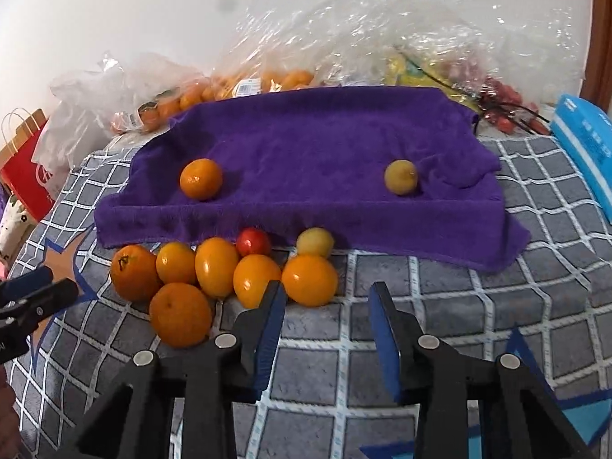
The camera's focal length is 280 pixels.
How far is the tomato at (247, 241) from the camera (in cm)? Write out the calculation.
True span ≈ 2.3 cm
Edge pixels: (236, 243), (269, 240)
Apparent span = √((269 − 236)² + (243 − 240)²) = 33 px
Distance = focal length × true span / apparent span = 280 × 2.3 / 33 = 19.5 cm
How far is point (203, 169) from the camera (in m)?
0.23
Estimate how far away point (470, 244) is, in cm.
16.7
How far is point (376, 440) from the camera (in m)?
0.11
